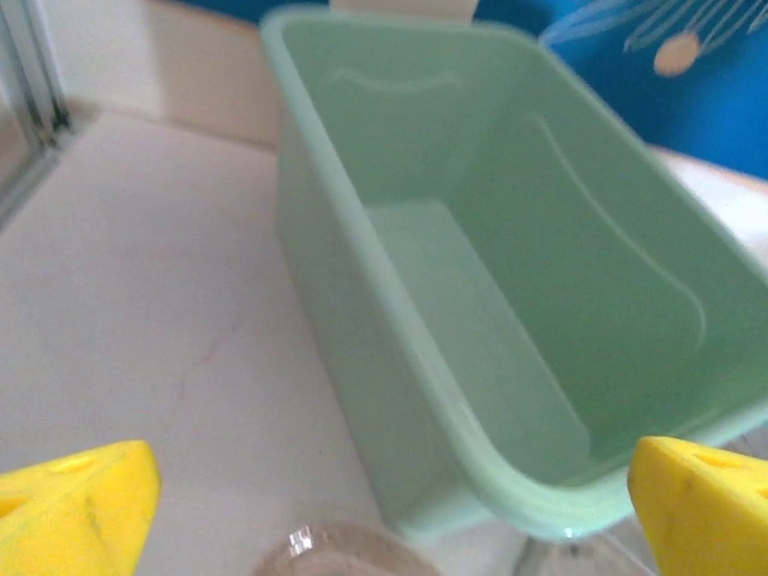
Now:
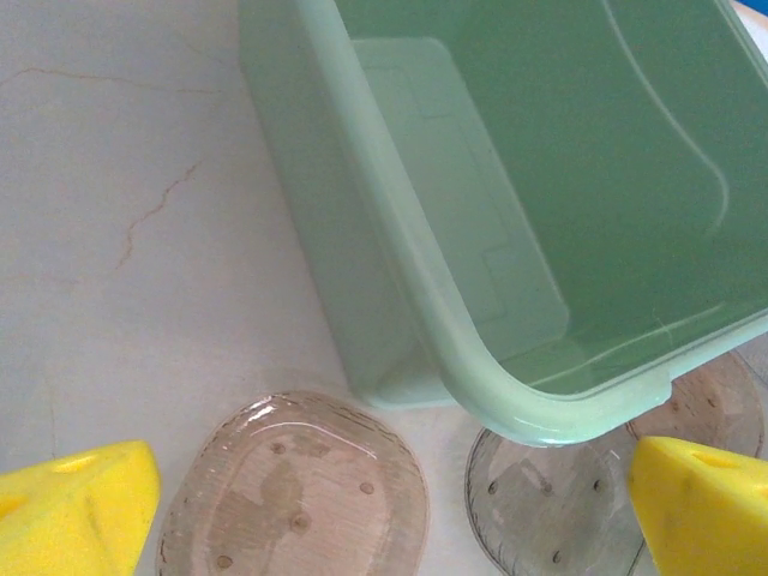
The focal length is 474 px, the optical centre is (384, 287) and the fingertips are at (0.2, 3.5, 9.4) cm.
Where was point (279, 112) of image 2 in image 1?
[311, 271]
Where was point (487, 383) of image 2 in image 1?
[503, 481]
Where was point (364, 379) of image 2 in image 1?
[396, 507]
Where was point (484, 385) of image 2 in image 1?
[500, 484]
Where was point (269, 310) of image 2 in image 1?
[304, 445]
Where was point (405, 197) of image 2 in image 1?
[422, 335]
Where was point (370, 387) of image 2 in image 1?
[402, 514]
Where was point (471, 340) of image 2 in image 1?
[483, 444]
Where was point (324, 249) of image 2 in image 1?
[354, 385]
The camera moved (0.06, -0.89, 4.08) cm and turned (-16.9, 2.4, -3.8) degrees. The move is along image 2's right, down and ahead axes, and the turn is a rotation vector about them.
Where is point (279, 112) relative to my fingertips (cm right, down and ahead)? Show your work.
In image 1: (311, 271)
Lens distortion: small, but the shift is too small to rely on once the turn is undone
Depth by eye ≈ 30.4 cm
Right of the camera = (x - centre x) × depth / focal length = (279 - 384) × 30.4 / 474 = -6.7 cm
Down from the camera = (y - centre y) × depth / focal length = (112 - 287) × 30.4 / 474 = -11.2 cm
Offset = (right, down, depth) - fingertips = (-6.7, -11.2, 30.4) - (0.2, 3.5, 9.4) = (-6.9, -14.7, 21.0) cm
If I closed now, would that point be between the fingertips? no
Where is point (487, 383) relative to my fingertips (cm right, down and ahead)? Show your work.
In image 1: (503, 481)
Lens distortion: small
Corrected for the turn = (503, 481) rotated by (16.9, -2.4, 3.8) degrees = (467, 337)
Parallax in y = 337 - 383 = -46 px
Pixels from centre = 337 - 287 = 50 px
Depth = (focal length × move down - pixels from centre × move ahead) / parallax = (474 × (-0.89) - 50 × 4.08) / (-46) = (-421.86 - 204) / (-46) = -625.86 / (-46) = 13.6 cm
Right of the camera = (x - centre x) × depth / focal length = (487 - 384) × 13.6 / 474 = 3.0 cm
Down from the camera = (y - centre y) × depth / focal length = (383 - 287) × 13.6 / 474 = 2.8 cm
Offset = (right, down, depth) - fingertips = (3.0, 2.8, 13.6) - (0.2, 3.5, 9.4) = (2.8, -0.7, 4.2) cm
If I closed now, would that point be between the fingertips? no
